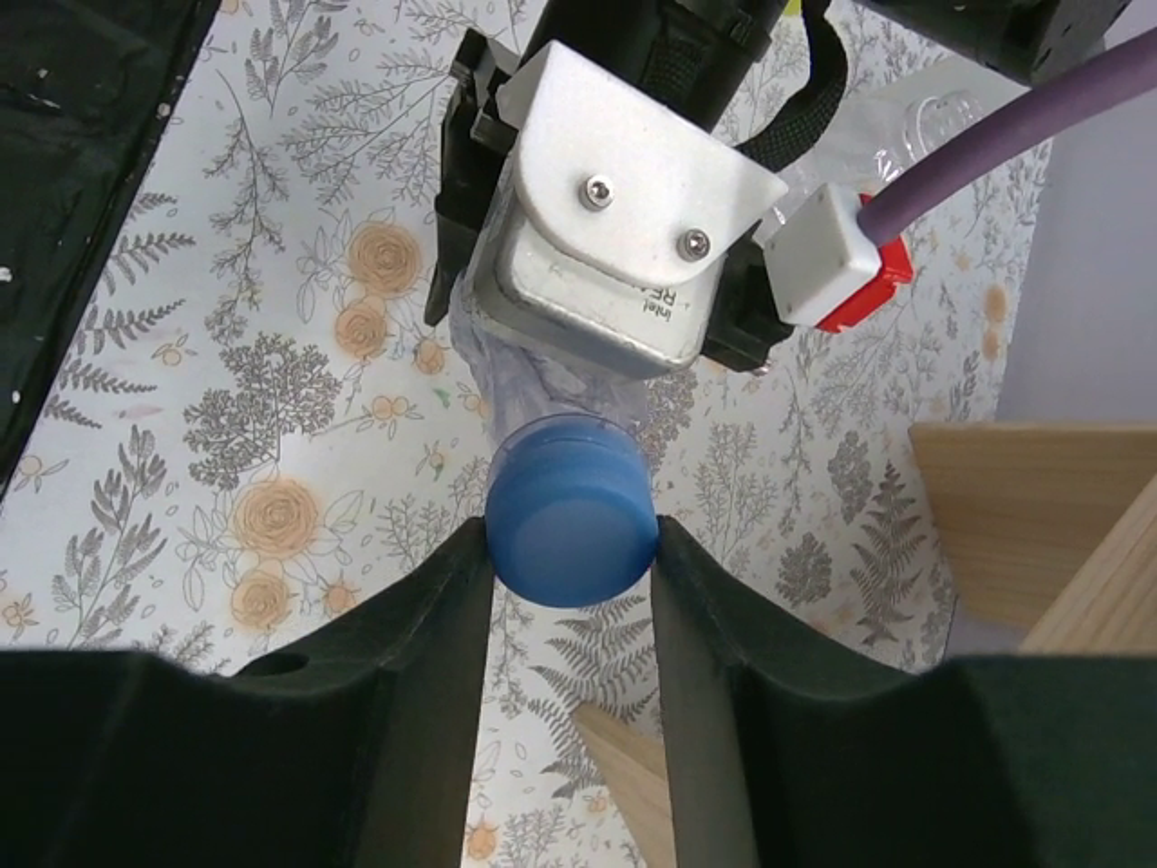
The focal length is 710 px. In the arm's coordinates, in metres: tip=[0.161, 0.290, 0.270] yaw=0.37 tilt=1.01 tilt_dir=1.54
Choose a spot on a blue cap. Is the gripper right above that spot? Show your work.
Blue cap: at (572, 523)
Where the gripper would land: (572, 533)
Error right in the picture ≈ -0.012 m
Error up in the picture ≈ 0.003 m
Picture right, in the arm's axes = (cos(yaw), sin(yaw)) = (cos(0.37), sin(0.37)) = (0.932, 0.362)
Picture up, in the arm's axes = (-sin(yaw), cos(yaw)) = (-0.362, 0.932)
Move = error right * picture right + error up * picture up = -0.012 * (0.932, 0.362) + 0.003 * (-0.362, 0.932) = (-0.012, -0.002) m
New position = tip + move = (0.161, 0.290) + (-0.012, -0.002) = (0.149, 0.288) m
Length of the move = sqrt((-0.012)^2 + (-0.002)^2) = 0.012 m
Lined up (within 0.02 m)? 0.012 < 0.02, so yes
